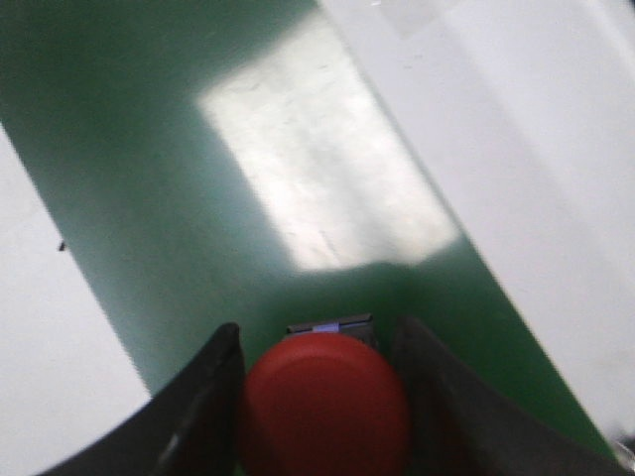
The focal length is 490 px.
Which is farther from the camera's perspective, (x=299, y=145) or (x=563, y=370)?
(x=563, y=370)

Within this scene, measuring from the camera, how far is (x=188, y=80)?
215mm

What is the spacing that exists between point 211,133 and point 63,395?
17.5cm

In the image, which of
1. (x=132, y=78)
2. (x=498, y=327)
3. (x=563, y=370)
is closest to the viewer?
(x=498, y=327)

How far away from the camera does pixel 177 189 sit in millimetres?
211

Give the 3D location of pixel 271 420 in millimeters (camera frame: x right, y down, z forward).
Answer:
(-8, 37, 93)

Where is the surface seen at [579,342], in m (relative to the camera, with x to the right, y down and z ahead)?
(0.142, 0.062, 0.264)

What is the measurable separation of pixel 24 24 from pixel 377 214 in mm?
184

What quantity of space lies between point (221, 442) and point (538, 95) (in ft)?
0.865

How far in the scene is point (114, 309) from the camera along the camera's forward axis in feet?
0.671

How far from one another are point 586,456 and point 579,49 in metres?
0.279

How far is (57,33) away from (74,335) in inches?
6.29

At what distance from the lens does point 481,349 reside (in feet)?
0.642

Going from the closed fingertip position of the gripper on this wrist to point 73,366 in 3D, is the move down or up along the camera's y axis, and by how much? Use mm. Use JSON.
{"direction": "down", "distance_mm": 46}

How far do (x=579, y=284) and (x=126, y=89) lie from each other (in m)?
0.250

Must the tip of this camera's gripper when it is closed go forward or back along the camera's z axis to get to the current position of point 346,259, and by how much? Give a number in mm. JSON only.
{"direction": "forward", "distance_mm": 86}

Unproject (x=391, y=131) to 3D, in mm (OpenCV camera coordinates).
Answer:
(33, -40, 207)

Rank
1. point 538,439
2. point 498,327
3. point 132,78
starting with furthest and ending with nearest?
point 132,78 > point 498,327 > point 538,439

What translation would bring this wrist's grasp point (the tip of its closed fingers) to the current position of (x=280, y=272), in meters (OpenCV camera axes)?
(-0.017, -0.013, 0.087)

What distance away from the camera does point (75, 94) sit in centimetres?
21.9

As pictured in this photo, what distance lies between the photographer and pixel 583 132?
0.276 m

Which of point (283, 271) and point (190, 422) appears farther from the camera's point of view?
point (283, 271)

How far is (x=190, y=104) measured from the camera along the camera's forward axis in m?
0.214

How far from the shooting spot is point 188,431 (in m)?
0.072

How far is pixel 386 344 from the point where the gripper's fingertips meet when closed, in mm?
86

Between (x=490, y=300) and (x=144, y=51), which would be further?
(x=144, y=51)

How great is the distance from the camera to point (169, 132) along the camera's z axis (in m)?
0.214
